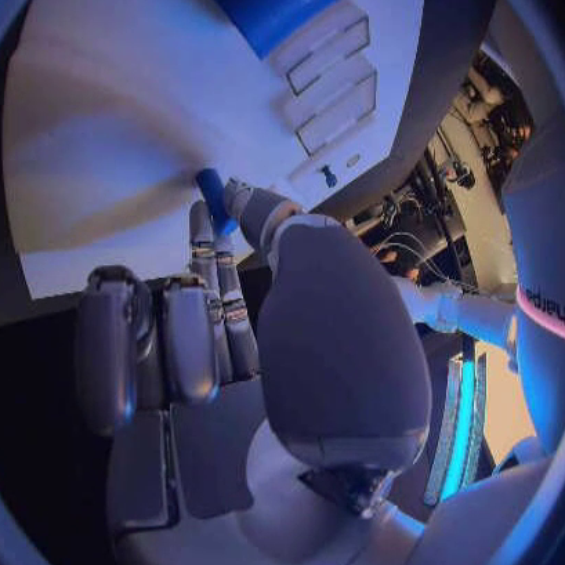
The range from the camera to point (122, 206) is 10.3 cm.
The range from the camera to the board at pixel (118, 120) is 5.5 cm.
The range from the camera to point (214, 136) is 10.5 cm.
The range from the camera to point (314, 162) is 18.6 cm.
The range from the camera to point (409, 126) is 21.3 cm.
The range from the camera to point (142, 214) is 12.6 cm.
